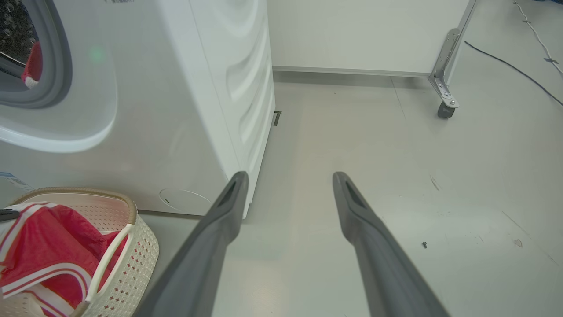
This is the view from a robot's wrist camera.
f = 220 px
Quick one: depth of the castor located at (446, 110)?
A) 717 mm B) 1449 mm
A) 717 mm
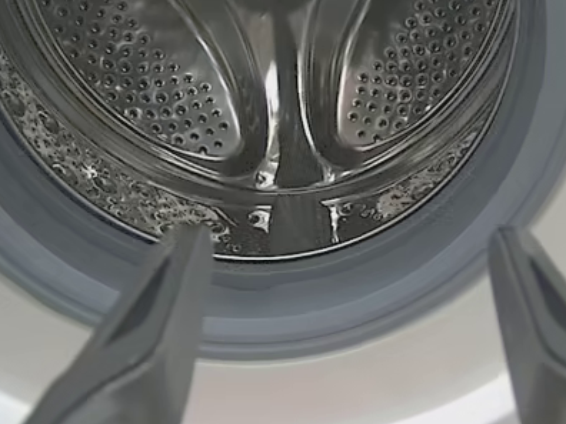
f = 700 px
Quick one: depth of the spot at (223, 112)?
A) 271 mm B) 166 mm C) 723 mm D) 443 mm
C) 723 mm
